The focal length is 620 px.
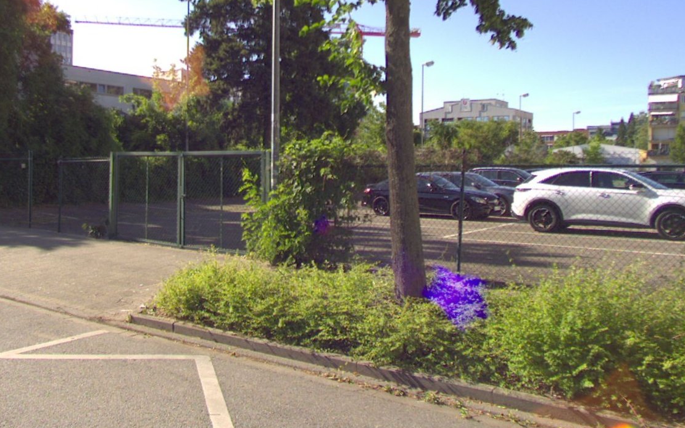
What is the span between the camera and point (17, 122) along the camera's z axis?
977 inches

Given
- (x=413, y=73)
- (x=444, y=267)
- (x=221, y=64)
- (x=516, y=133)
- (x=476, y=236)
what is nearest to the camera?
(x=413, y=73)

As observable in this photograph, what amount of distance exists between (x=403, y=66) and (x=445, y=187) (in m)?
3.78

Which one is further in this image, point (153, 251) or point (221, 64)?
point (221, 64)

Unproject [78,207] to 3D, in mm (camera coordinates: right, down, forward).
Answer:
(-10362, -188, 23085)

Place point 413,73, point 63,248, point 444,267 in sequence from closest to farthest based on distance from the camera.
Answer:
point 413,73, point 444,267, point 63,248

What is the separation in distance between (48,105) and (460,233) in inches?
663

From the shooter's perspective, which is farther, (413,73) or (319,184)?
(319,184)

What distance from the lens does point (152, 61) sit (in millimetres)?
29459

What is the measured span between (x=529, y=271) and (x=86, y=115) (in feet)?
62.9

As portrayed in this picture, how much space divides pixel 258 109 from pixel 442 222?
18681 mm

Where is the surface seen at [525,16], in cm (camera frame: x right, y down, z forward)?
(160, -171, 568)

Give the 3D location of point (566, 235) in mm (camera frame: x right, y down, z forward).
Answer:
(5403, 461, 16466)

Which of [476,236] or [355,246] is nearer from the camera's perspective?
[355,246]

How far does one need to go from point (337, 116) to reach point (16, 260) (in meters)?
34.4

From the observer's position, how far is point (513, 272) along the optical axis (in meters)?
9.86

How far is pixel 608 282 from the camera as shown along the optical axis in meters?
9.27

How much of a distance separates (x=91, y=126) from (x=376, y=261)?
688 inches

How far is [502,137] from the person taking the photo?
76.0 metres

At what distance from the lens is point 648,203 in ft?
51.1

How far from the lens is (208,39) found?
123 ft

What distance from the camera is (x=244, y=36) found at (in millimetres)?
37113

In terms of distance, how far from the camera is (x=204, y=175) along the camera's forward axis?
98.6ft
